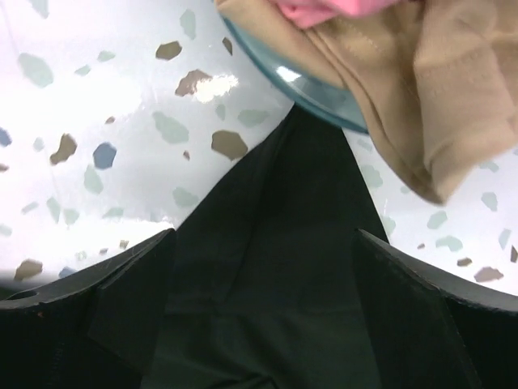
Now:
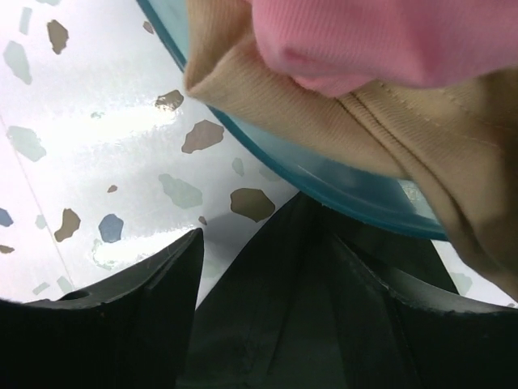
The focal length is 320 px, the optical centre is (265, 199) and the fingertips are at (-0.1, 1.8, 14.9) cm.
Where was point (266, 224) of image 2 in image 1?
[238, 164]
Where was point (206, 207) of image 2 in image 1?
[191, 143]
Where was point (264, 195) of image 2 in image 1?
[240, 138]
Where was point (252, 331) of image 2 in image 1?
[220, 252]
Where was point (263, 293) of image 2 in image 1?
[231, 220]
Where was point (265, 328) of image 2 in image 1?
[232, 250]
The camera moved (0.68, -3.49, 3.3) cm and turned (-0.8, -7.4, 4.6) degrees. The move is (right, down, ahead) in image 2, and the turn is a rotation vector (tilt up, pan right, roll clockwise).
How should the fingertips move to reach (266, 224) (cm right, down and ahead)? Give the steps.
In image 1: (238, 164)
Lens distortion: small
Corrected for the turn = (238, 164) rotated by (0.8, 7.4, -4.6) degrees = (276, 160)
Disparity in y = 160 - 224 = -64 px
Pixels from centre = 160 - 199 = -39 px
Depth = (focal length * move down - pixels from centre * move ahead) / disparity = (320 * (-3.49) - (-39) * 3.3) / (-64) = (-1116.8 - (-128.7)) / (-64) = -988.1 / (-64) = 15.4 cm
Right of the camera = (x - centre x) * depth / focal length = (266 - 265) * 15.4 / 320 = 0.0 cm
Down from the camera = (y - centre y) * depth / focal length = (224 - 199) * 15.4 / 320 = 1.2 cm
From the fingertips = (right, down, depth) - fingertips = (0.0, 1.2, 15.4) - (-0.1, 1.8, 14.9) = (0.1, -0.6, 0.5) cm
Between the fingers? maybe
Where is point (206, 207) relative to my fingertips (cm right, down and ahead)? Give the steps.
In image 1: (191, 143)
Lens distortion: small
Corrected for the turn = (191, 143) rotated by (0.8, 7.4, -4.6) degrees = (229, 144)
Disparity in y = 144 - 207 = -63 px
Pixels from centre = 144 - 199 = -55 px
Depth = (focal length * move down - pixels from centre * move ahead) / disparity = (320 * (-3.49) - (-55) * 3.3) / (-63) = (-1116.8 - (-181.5)) / (-63) = -935.3 / (-63) = 14.8 cm
Right of the camera = (x - centre x) * depth / focal length = (206 - 265) * 14.8 / 320 = -2.7 cm
Down from the camera = (y - centre y) * depth / focal length = (207 - 199) * 14.8 / 320 = 0.4 cm
From the fingertips = (right, down, depth) - fingertips = (-2.7, 0.4, 14.8) - (-0.1, 1.8, 14.9) = (-2.6, -1.4, -0.1) cm
Between the fingers? maybe
